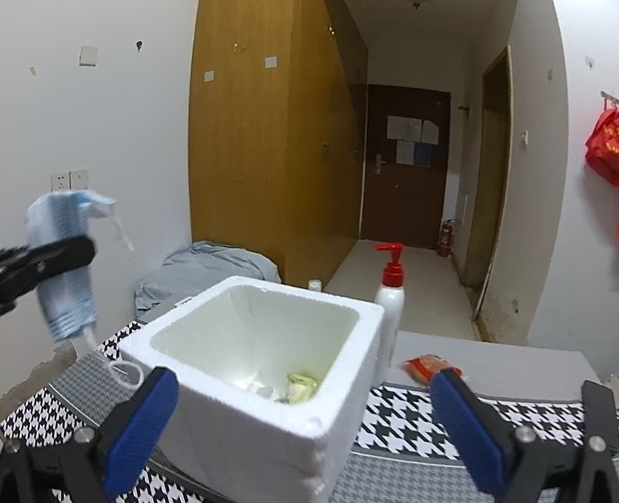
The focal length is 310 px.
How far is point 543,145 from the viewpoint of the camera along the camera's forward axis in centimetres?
111.4

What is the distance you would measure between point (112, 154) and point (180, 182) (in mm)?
493

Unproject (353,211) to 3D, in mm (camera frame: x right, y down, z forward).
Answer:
(497, -458, 3382)

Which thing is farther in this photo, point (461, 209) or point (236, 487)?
point (461, 209)

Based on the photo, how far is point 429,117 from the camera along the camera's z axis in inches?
129.49

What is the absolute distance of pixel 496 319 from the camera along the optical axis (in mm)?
1618

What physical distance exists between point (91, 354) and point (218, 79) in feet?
4.78

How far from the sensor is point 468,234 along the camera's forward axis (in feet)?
8.67

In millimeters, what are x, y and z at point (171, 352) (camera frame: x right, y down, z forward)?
(-123, 88, 238)

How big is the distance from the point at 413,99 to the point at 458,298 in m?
2.47

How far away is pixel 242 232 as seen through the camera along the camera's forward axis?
1584 mm

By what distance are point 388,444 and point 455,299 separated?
7.908 feet

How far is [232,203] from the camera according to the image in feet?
5.10

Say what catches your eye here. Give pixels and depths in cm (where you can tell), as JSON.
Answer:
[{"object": "table", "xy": [402, 470], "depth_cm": 25.4}, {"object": "foam box", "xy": [254, 391]}]

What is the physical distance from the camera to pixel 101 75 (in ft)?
2.87

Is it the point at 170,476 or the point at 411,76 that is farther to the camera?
the point at 411,76

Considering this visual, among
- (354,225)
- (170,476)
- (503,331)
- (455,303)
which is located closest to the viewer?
(170,476)

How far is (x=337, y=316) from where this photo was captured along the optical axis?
29.0 cm
